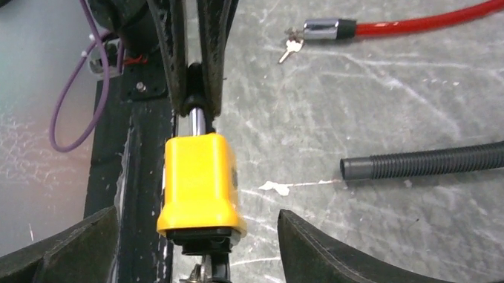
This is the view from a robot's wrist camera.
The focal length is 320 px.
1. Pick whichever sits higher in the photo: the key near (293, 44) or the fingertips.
The key near (293, 44).
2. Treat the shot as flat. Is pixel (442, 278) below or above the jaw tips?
Below.
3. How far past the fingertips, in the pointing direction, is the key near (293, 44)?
32.2 cm.
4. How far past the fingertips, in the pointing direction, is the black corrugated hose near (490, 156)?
12.6 cm.
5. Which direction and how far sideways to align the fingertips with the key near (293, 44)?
Right 11.6 cm.
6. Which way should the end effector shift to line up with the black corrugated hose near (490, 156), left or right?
Right.
